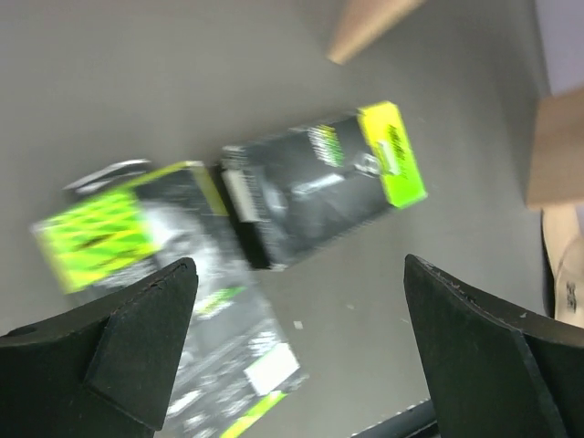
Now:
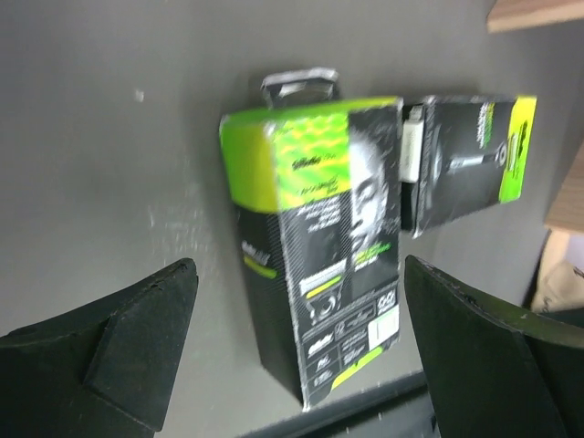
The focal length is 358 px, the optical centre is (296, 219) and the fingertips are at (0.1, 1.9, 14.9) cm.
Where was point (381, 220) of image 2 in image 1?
[218, 266]
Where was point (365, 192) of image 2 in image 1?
[181, 247]
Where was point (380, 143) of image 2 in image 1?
[183, 202]
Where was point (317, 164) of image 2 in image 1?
[107, 240]
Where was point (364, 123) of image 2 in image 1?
[156, 192]
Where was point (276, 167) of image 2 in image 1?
[59, 254]
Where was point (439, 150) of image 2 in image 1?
[271, 185]
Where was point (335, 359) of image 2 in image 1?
[214, 414]
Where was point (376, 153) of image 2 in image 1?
[179, 212]
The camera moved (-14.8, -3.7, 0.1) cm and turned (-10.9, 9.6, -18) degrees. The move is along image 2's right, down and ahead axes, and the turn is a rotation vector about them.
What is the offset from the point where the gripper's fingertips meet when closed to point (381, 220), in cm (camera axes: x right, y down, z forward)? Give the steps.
In image 1: (218, 266)
Lens distortion: small
Corrected for the turn = (218, 266) rotated by (10.9, -9.6, 18) degrees = (152, 162)
Shift in x = 152 - 381 = -229 px
Pixels from centre = 152 - 296 = -144 px
Depth = (focal length * move right - pixels from centre * move ahead) / shift = (358 * (-14.8) - (-144) * 0.1) / (-229) = (-5298.4 - (-14.4)) / (-229) = -5284 / (-229) = 23.1 cm
Right of the camera = (x - centre x) * depth / focal length = (381 - 296) * 23.1 / 358 = 5.5 cm
Down from the camera = (y - centre y) * depth / focal length = (220 - 219) * 23.1 / 358 = 0.1 cm
Offset = (right, down, depth) - fingertips = (5.5, 0.1, 23.1) - (0.1, 1.9, 14.9) = (5.4, -1.8, 8.2) cm
Between the fingers? no
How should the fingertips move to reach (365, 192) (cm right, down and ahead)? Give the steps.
In image 1: (181, 247)
Lens distortion: small
Corrected for the turn = (181, 247) rotated by (10.9, -9.6, 18) degrees = (117, 129)
Shift in x = 117 - 365 = -248 px
Pixels from centre = 117 - 296 = -179 px
Depth = (focal length * move right - pixels from centre * move ahead) / shift = (358 * (-14.8) - (-179) * 0.1) / (-248) = (-5298.4 - (-17.9)) / (-248) = -5280.5 / (-248) = 21.3 cm
Right of the camera = (x - centre x) * depth / focal length = (365 - 296) * 21.3 / 358 = 4.1 cm
Down from the camera = (y - centre y) * depth / focal length = (192 - 219) * 21.3 / 358 = -1.6 cm
Offset = (right, down, depth) - fingertips = (4.1, -1.6, 21.3) - (0.1, 1.9, 14.9) = (4.0, -3.5, 6.4) cm
Between the fingers? no
